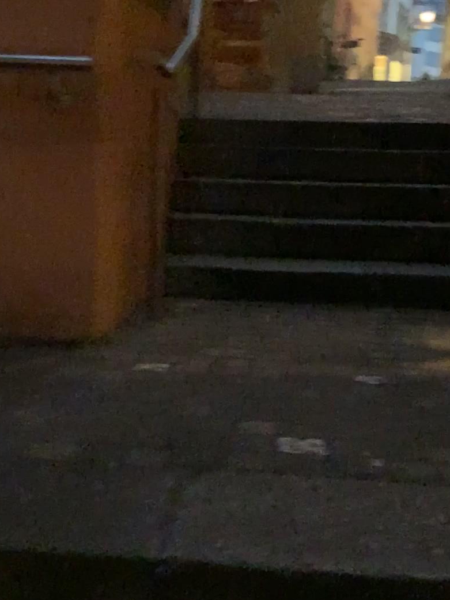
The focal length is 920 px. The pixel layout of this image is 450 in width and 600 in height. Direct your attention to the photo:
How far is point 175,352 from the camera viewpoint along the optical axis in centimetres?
273

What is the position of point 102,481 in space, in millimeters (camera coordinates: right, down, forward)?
(-230, 341, 1724)

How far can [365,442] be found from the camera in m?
2.00

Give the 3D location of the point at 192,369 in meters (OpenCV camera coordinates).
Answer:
(-0.09, 0.19, 2.54)

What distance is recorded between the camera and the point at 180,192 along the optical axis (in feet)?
13.7

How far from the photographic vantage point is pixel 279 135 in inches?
194

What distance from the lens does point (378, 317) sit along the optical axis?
3.34m

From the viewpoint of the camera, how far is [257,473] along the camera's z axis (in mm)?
1799

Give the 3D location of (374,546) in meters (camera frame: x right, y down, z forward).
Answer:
(0.24, 0.40, 1.51)

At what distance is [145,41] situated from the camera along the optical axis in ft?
11.2

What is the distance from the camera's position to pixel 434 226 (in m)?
3.95

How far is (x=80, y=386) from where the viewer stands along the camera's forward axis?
2.34m

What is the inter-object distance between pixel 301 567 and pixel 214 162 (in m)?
3.34
